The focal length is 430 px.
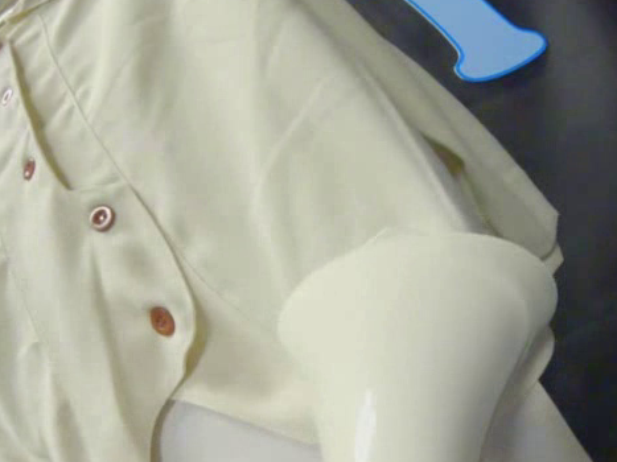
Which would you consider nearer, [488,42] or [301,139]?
[301,139]

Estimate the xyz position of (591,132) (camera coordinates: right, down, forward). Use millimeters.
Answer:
(363, -178, 487)

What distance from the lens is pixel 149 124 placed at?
0.234m

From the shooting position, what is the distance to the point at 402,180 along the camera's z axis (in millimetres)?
204

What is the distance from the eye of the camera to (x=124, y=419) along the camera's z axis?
0.656ft

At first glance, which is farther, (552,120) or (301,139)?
(552,120)

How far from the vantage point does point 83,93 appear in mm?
247

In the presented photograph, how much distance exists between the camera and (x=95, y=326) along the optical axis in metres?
0.211

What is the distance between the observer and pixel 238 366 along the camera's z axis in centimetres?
20.3

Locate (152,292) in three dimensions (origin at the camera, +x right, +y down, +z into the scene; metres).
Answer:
(-0.082, 0.032, 0.214)

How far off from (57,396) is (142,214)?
5.09 inches

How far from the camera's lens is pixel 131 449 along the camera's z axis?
0.197 m

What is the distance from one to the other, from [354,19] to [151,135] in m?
0.169

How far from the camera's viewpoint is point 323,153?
0.703 feet

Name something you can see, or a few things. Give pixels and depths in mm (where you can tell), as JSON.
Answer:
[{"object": "garment steamer", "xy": [411, 416]}, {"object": "shirt", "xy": [147, 205], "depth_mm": 225}]

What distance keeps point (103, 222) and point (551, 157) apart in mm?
522

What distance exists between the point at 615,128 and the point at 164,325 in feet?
1.947
